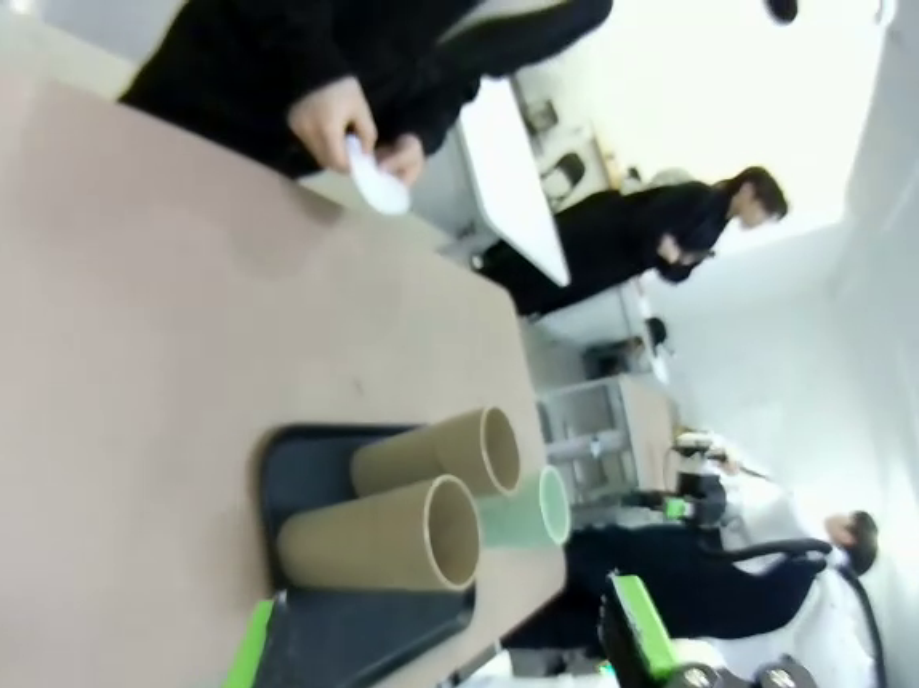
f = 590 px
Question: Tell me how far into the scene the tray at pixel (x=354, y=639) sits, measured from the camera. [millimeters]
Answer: I'd say 536 mm.

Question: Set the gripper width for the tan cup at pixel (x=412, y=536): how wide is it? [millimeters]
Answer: Roughly 75 mm.

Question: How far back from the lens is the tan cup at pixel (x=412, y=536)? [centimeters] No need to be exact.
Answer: Depth: 40 cm.

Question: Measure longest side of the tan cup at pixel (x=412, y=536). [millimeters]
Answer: 167 mm, roughly.

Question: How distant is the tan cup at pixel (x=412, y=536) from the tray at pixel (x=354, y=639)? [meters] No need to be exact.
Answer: That's roughly 0.20 m.

